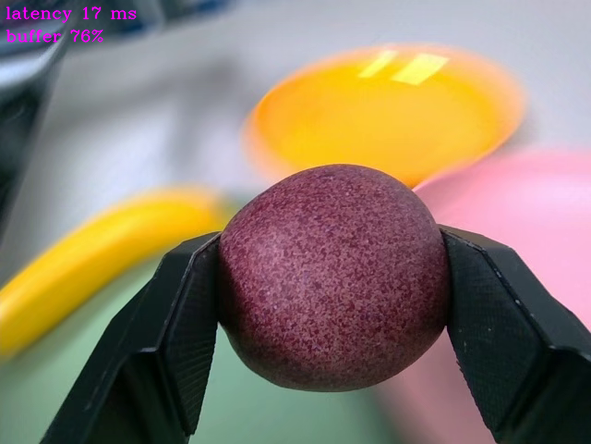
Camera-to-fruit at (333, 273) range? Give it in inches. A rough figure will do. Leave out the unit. 3
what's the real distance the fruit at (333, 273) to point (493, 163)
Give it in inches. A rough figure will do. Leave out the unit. 7
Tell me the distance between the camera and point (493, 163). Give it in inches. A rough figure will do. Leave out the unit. 9
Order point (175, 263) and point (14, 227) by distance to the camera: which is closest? point (175, 263)
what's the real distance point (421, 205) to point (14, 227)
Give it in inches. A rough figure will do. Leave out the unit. 13
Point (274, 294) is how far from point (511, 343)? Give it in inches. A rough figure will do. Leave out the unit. 2
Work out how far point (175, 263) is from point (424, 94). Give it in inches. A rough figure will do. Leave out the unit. 12
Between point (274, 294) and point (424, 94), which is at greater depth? point (424, 94)
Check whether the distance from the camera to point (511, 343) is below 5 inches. Yes.
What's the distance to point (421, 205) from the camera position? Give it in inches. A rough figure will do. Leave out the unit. 4
